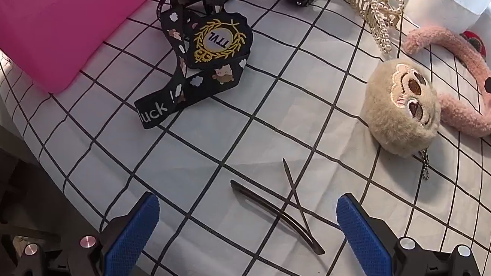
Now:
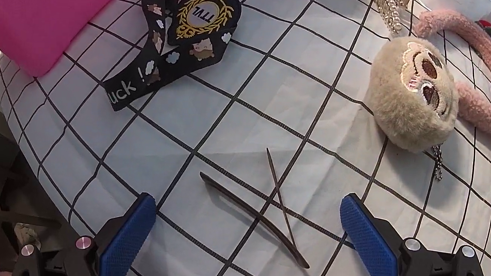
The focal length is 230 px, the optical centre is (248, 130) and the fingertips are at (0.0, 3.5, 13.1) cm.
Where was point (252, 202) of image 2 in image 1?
[274, 203]
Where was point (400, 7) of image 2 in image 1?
[390, 27]
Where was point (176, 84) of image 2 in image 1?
[200, 104]
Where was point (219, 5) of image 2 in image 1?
[232, 32]
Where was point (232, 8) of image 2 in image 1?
[245, 35]
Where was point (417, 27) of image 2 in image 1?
[406, 45]
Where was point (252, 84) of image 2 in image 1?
[267, 105]
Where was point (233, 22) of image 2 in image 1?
[247, 48]
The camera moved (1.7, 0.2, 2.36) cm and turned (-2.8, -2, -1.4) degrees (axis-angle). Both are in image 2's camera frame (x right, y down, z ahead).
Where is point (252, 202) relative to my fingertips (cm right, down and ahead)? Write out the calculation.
In image 1: (274, 203)
Lens distortion: small
Corrected for the turn = (274, 203) rotated by (2.8, 2, 1.4) degrees = (280, 192)
Parallax in x = 280 - 252 = 28 px
Pixels from centre = 280 - 248 = 32 px
Depth = (focal length · move right - pixels from centre · move ahead) / parallax = (230 · 1.7 - 32 · 2.36) / 28 = (391 - 75.52) / 28 = 315.48 / 28 = 11.3 cm
Right of the camera ≈ 0.2 cm
Down from the camera ≈ 3.7 cm
Offset = (right, down, depth) - fingertips = (0.2, 3.7, 11.3) - (0.0, 3.5, 13.1) = (0.2, 0.2, -1.8) cm
Between the fingers? yes
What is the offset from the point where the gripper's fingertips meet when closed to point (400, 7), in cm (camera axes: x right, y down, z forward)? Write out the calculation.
In image 1: (390, 27)
Lens distortion: too large to triangulate
Depth ≈ 16.7 cm
Right of the camera ≈ 15.2 cm
Down from the camera ≈ -12.3 cm
Offset = (right, down, depth) - fingertips = (15.2, -12.3, 16.7) - (0.0, 3.5, 13.1) = (15.2, -15.8, 3.6) cm
Between the fingers? no
